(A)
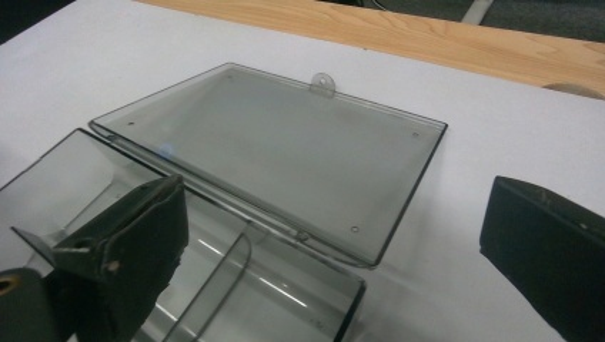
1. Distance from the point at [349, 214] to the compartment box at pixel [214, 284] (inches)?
3.1 inches.
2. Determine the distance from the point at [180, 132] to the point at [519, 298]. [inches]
8.8 inches.
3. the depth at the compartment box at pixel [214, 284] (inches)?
5.6 inches.
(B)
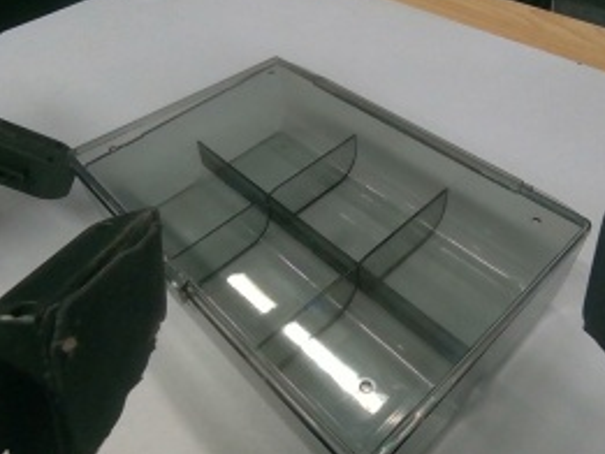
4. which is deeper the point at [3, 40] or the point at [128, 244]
The point at [3, 40].
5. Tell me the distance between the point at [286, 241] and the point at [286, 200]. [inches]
0.9 inches.
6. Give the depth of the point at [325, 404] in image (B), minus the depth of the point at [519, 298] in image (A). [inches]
2.2 inches.
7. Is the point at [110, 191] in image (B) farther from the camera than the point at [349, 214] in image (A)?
Yes.
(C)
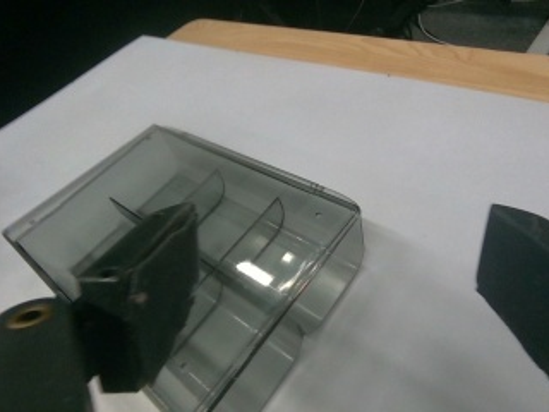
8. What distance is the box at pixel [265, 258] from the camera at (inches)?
9.3 inches.
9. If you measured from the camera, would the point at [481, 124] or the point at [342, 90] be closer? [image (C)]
The point at [481, 124].
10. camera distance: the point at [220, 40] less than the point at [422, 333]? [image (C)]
No.
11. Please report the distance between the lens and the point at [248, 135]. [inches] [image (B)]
11.4 inches.
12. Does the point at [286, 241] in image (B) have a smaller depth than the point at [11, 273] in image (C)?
Yes.
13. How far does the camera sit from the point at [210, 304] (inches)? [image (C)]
8.9 inches.
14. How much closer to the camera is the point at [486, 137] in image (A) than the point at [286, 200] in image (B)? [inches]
2.4 inches.
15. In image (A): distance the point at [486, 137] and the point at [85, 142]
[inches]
9.5 inches.
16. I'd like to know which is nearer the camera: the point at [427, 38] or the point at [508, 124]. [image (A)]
The point at [508, 124].
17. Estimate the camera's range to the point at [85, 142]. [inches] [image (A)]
7.1 inches.
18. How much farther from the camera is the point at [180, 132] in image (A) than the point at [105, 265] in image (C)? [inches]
6.3 inches.
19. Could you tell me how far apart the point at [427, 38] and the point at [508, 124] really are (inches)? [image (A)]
5.4 inches.
